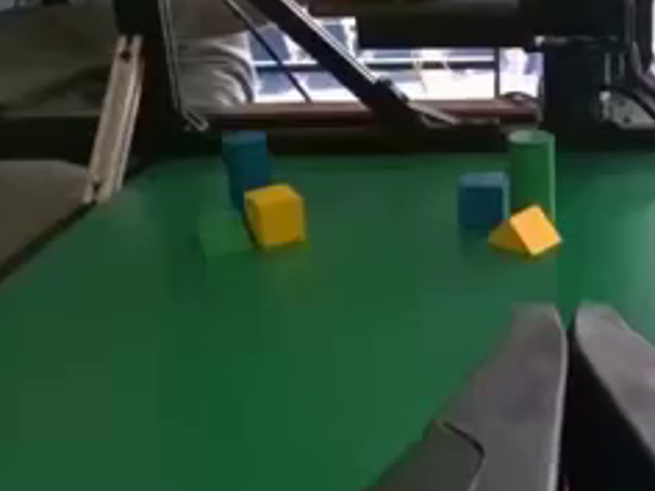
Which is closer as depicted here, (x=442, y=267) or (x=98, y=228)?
(x=442, y=267)

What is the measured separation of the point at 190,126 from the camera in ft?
2.637

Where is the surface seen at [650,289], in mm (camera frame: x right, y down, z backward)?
(185, 26, -496)

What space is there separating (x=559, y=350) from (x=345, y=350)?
0.390m

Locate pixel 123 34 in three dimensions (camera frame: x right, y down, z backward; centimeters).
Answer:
(-16.5, -17.6, -77.4)

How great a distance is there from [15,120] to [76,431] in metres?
0.497

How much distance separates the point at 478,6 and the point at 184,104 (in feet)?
1.465

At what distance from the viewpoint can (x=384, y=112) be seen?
0.762 meters

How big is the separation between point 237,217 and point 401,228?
109 millimetres

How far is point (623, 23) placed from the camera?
675 mm

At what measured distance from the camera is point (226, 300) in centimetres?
54.7

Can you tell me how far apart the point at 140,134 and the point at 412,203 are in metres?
0.271

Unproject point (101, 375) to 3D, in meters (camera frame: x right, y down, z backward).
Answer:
(-0.111, 0.064, -0.483)

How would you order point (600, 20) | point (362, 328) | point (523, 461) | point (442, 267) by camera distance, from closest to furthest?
point (523, 461) → point (362, 328) → point (442, 267) → point (600, 20)

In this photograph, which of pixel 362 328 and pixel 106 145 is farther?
pixel 106 145

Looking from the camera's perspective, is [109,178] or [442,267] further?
[109,178]

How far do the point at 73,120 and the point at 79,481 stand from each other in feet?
1.673

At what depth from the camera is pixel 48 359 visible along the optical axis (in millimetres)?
505

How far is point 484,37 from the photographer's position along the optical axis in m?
1.100

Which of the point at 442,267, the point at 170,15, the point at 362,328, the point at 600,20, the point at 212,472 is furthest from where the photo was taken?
the point at 170,15

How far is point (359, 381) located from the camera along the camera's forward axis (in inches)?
17.57

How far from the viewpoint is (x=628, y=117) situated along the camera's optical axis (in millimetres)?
728

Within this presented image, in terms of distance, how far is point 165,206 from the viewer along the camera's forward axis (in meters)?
0.705
